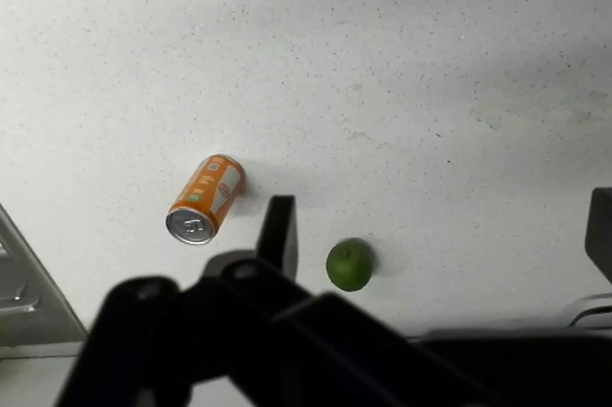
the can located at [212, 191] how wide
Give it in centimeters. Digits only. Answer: 5.4
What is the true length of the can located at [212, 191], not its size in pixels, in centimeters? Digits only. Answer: 11.3
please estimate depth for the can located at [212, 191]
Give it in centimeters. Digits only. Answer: 59.5
